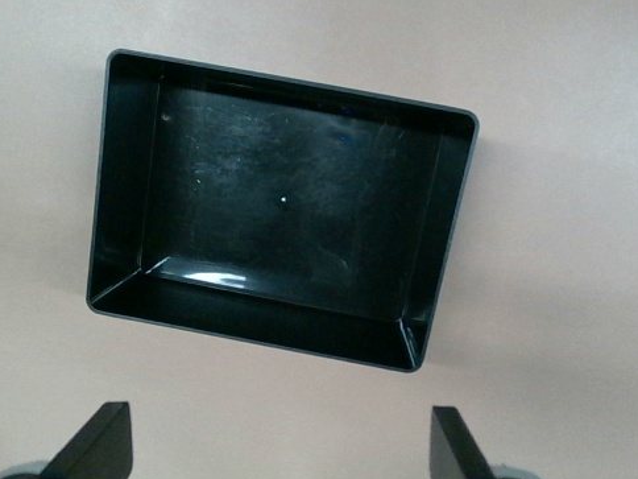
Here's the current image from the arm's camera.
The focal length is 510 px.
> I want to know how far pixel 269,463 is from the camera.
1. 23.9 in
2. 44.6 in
1
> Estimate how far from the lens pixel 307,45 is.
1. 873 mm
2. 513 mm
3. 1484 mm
2
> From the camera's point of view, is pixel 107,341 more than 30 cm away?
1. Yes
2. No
1
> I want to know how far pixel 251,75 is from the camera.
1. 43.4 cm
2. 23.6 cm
1
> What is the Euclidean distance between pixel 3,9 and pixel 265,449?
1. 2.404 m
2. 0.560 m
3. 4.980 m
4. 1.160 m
2
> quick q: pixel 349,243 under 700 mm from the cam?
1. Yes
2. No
1
